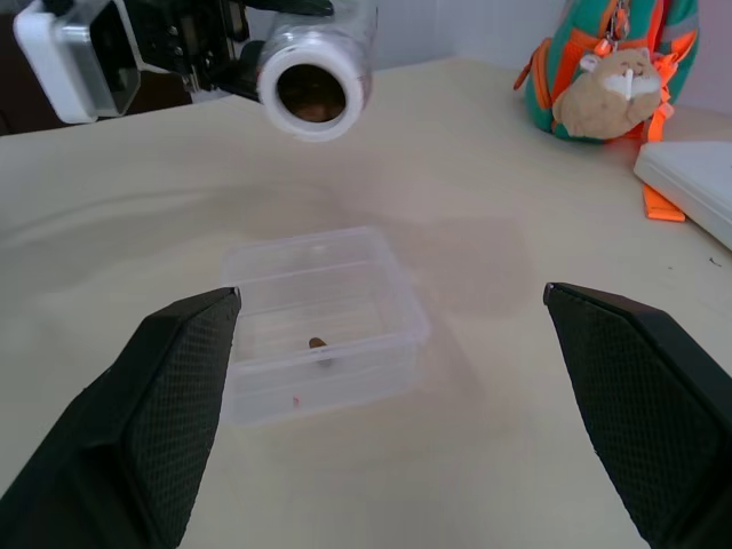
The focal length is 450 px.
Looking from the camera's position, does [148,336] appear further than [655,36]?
No

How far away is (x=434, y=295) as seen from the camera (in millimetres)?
297

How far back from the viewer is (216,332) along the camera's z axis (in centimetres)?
8.7

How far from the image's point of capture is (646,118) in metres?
0.417

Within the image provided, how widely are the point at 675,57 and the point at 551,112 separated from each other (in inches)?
5.60

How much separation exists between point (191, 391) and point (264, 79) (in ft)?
0.466

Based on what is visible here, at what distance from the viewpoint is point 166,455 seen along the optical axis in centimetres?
6.5

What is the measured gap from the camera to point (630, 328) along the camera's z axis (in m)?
0.072

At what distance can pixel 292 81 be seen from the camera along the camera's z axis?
0.187 m

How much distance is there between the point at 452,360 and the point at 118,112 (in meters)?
0.205

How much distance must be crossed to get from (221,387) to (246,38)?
0.196m

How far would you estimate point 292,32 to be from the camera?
0.179 m

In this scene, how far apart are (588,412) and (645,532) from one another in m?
0.021

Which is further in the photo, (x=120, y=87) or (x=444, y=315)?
(x=444, y=315)

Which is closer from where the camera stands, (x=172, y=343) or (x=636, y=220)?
(x=172, y=343)

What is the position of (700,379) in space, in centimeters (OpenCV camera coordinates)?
(4.7, 1.5, 6.1)

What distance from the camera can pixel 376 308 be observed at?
0.945 ft

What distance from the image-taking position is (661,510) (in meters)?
0.065

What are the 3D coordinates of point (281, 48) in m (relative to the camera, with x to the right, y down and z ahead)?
(-0.029, -0.086, 0.174)

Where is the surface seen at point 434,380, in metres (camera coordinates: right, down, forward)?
(0.041, 0.058, 0.241)

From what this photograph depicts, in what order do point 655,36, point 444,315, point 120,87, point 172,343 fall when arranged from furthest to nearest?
point 655,36, point 444,315, point 120,87, point 172,343

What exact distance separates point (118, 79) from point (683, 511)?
0.768 feet

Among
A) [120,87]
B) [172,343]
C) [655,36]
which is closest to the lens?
[172,343]
